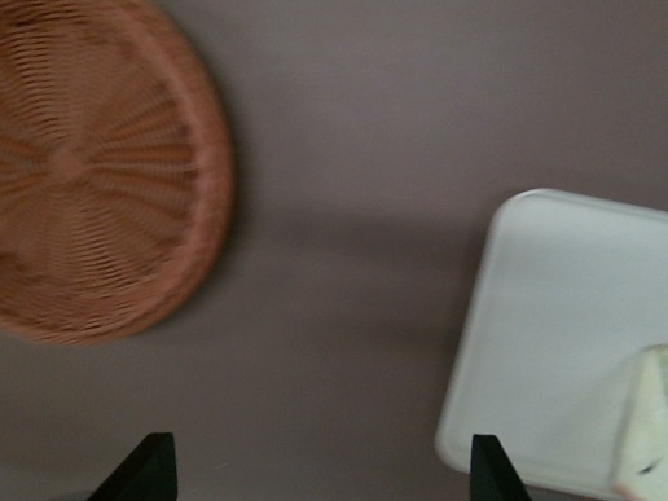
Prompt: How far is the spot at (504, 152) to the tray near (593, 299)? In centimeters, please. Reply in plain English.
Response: Going straight from the spot at (504, 152) to the tray near (593, 299) covers 14.6 cm.

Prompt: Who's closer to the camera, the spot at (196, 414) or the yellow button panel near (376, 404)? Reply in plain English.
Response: I can't find the yellow button panel in this picture.

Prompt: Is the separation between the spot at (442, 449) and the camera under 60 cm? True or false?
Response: True.

